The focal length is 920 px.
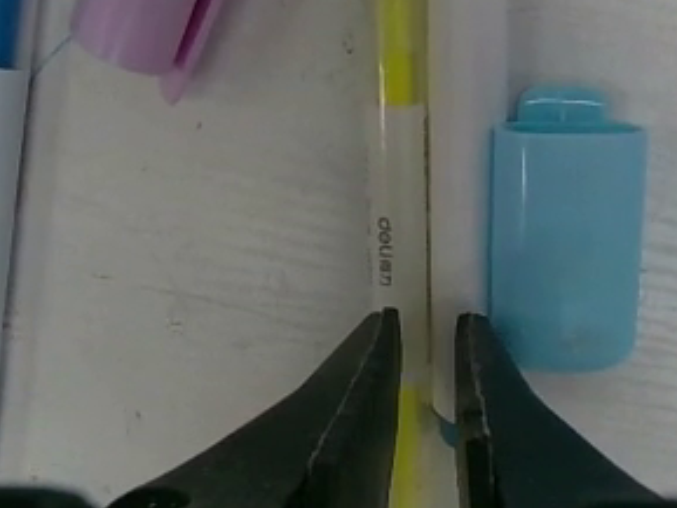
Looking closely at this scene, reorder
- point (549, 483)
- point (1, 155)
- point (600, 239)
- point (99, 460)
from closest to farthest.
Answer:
point (549, 483)
point (600, 239)
point (1, 155)
point (99, 460)

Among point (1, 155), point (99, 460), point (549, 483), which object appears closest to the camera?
point (549, 483)

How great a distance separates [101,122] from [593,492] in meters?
0.113

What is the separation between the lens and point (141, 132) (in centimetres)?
16.1

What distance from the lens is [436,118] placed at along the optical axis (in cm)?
14.4

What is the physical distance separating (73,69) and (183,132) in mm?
21

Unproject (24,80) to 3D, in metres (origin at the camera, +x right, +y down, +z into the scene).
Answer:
(-0.051, -0.029, 0.159)

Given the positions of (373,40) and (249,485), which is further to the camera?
(373,40)

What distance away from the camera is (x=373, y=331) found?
0.444 ft

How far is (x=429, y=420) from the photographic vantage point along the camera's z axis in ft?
0.536

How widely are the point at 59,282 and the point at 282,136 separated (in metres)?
0.049

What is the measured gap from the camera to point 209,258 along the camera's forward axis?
166mm

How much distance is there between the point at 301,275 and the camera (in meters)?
0.165

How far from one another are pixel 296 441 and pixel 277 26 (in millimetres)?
81

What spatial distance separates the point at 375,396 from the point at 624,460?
7.0 cm

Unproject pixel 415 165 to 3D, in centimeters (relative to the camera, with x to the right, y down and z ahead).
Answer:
(1.3, -1.4, 14.9)

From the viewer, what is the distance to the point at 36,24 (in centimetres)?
15.7

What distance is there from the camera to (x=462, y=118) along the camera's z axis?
0.467ft

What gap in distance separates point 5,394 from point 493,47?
0.362ft

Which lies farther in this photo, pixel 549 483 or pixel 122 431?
pixel 122 431

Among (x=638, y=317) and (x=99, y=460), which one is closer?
(x=638, y=317)

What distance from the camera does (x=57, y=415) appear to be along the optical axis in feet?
0.591

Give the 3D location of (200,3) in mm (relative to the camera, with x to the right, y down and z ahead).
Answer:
(-20, -38, 141)
